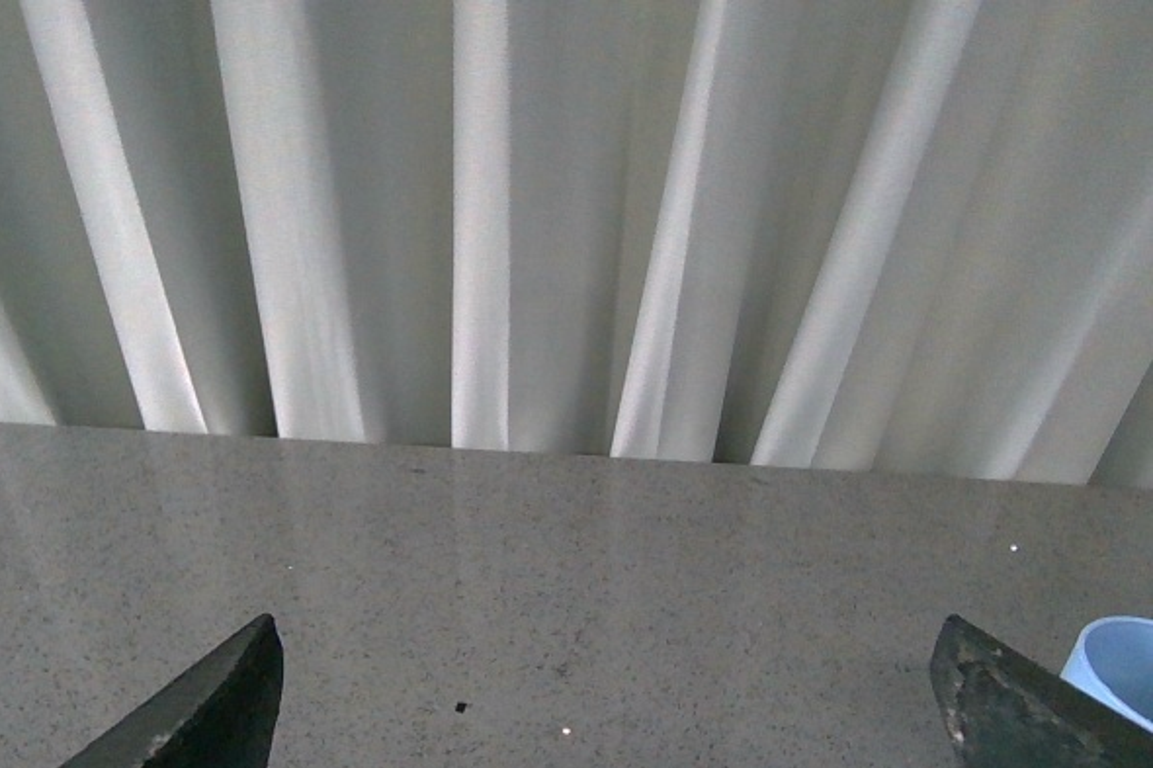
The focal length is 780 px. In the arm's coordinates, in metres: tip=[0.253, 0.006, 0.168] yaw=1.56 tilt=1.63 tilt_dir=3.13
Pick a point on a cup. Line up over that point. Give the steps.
Cup: pixel (1110, 655)
Going straight down, the gripper lands: below the image
Gap right in the image ≈ 0.268 m
Gap up in the image ≈ 0.202 m
Image right, in the arm's axes = (cos(yaw), sin(yaw)) = (cos(1.56), sin(1.56)) = (0.011, 1.000)
Image up, in the arm's axes = (-sin(yaw), cos(yaw)) = (-1.000, 0.011)
Move = gap right × image right + gap up × image up = 0.268 × (0.011, 1.000) + 0.202 × (-1.000, 0.011) = (-0.199, 0.270) m
New position = tip + move = (0.253, 0.006) + (-0.199, 0.270) = (0.054, 0.276) m
Distance to move = √((-0.199)² + 0.270²) = 0.335 m
Already lined up (within 0.02 m)? 0.335 ≥ 0.02, so no
